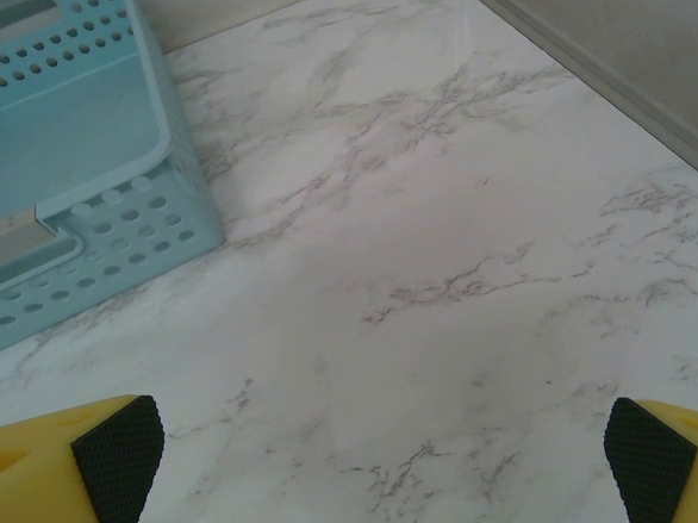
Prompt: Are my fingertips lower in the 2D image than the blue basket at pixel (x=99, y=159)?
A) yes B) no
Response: A

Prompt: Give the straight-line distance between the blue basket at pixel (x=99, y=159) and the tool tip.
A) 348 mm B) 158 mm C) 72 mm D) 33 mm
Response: A

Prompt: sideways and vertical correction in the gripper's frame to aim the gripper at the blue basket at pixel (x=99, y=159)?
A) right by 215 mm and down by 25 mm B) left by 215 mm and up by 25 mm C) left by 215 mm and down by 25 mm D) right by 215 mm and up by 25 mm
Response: C

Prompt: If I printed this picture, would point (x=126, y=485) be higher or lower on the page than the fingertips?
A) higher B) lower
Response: B

